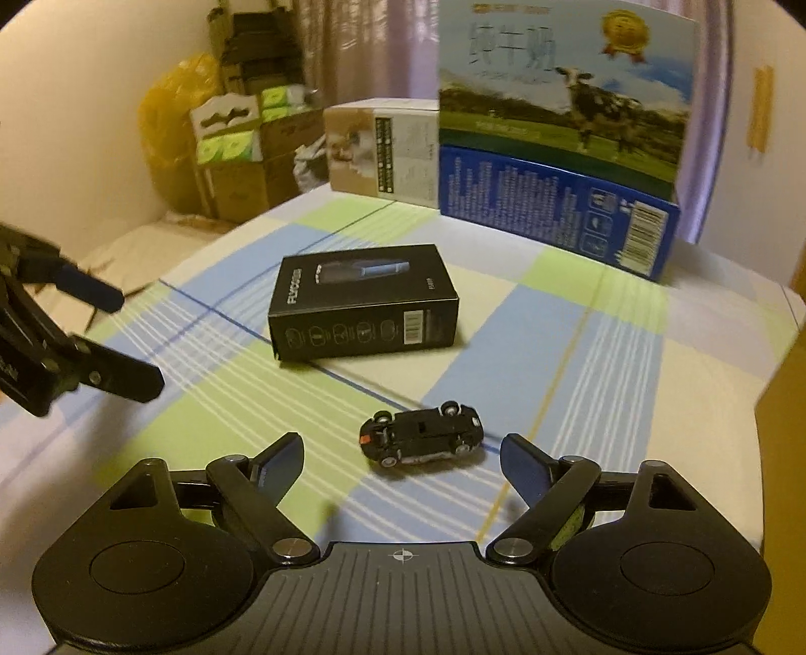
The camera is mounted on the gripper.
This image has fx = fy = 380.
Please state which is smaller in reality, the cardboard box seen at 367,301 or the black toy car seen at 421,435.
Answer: The black toy car
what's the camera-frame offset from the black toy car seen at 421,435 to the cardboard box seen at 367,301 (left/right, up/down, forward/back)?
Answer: 3.2 cm left, then 7.7 cm up, then 4.3 cm forward
